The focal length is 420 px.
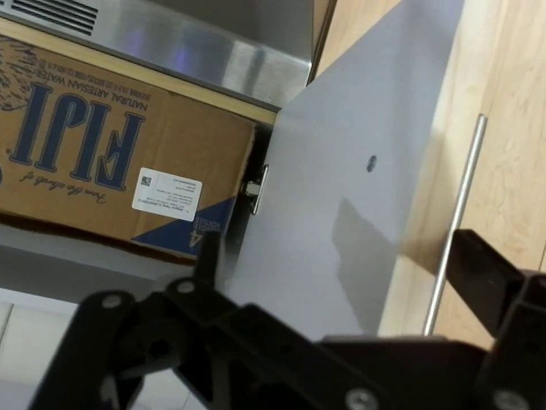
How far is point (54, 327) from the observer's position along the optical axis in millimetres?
588

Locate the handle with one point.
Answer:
(467,177)

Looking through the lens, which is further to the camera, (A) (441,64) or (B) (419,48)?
(B) (419,48)

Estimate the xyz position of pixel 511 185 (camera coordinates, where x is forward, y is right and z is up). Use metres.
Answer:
(0.596, 0.334, 0.028)

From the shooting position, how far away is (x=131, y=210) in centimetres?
49.5

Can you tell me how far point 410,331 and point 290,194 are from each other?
19.6 centimetres

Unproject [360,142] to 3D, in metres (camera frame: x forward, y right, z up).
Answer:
(0.221, 0.046, 0.033)

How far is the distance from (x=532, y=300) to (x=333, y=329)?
9.2cm

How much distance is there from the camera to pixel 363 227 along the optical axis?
18.9cm

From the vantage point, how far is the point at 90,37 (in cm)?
45.3

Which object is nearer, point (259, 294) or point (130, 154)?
point (259, 294)

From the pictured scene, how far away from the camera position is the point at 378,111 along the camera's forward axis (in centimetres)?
20.8

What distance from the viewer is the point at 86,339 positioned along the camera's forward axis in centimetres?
9.2

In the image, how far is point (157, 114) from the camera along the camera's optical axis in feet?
1.632

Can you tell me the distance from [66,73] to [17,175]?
0.423ft

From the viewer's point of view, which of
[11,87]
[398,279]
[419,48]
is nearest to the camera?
[398,279]

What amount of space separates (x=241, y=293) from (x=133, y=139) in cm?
22.4

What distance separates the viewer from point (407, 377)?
0.284ft
